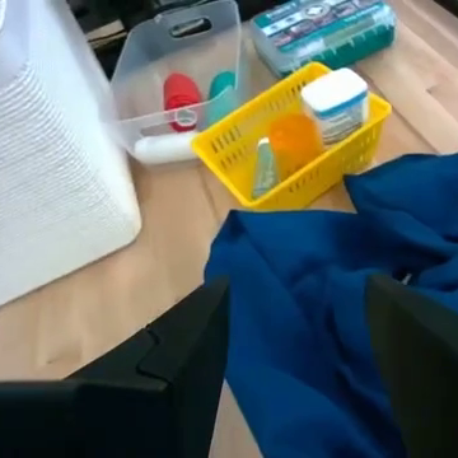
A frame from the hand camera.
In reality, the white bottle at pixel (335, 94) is 4.9 cm wide.
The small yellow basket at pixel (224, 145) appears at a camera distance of 40.5 cm.
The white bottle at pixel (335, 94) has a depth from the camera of 33.6 cm.
